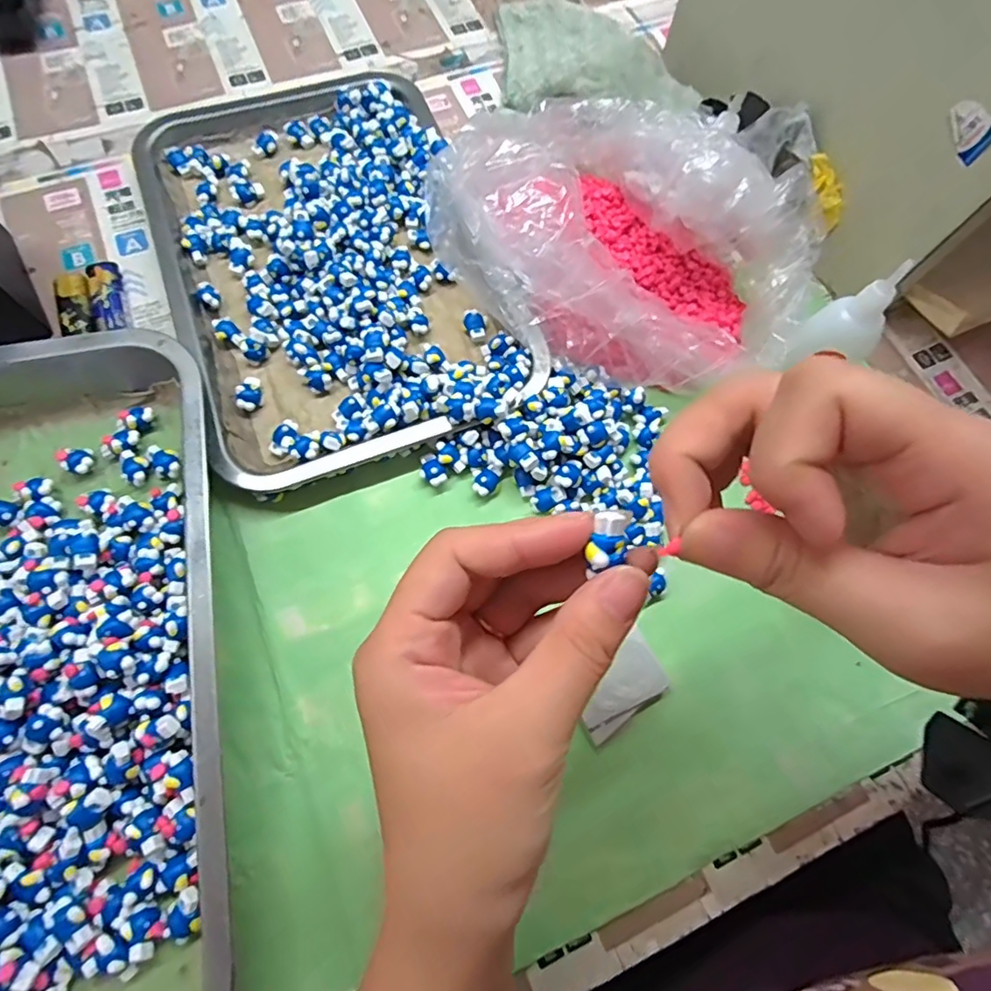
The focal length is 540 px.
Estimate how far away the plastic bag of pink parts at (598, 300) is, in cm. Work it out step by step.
Edge pixels: (429, 235), (817, 235)
Actual span ≈ 23.9 cm
Span in the image = 817 - 429 = 388 px
Depth = focal length * actual span / span in the image = 540 * 23.9 / 388 = 33.3 cm
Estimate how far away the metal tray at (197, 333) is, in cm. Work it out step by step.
Edge pixels: (270, 93), (363, 465)
Actual span ≈ 25.9 cm
Span in the image = sqrt((363 - 270)^2 + (465 - 93)^2) = 383 px
Depth = focal length * actual span / span in the image = 540 * 25.9 / 383 = 36.5 cm
